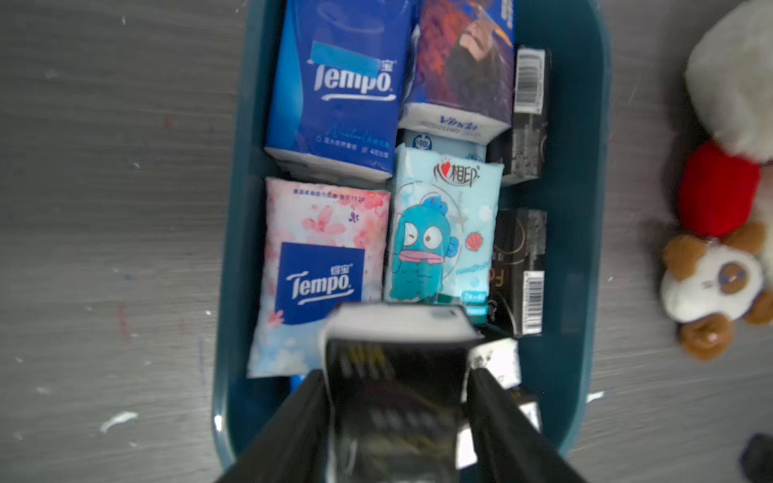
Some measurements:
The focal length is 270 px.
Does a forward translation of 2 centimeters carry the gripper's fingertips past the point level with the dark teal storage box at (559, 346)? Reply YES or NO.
NO
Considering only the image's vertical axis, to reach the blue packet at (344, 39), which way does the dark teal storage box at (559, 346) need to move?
up
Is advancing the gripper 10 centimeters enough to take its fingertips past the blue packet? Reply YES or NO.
YES
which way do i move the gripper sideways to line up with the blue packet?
left
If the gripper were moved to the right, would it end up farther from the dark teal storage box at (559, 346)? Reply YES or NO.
NO
